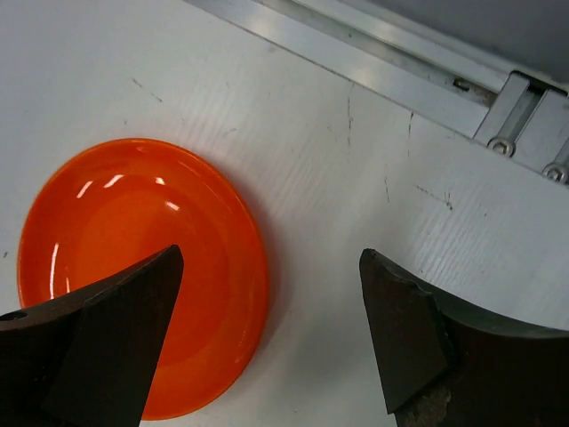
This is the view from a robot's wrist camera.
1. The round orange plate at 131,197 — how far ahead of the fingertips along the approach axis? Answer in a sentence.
In the gripper's forward direction, the gap from the tips to the round orange plate at 131,197 measures 48 mm.
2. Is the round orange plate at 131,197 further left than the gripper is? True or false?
true
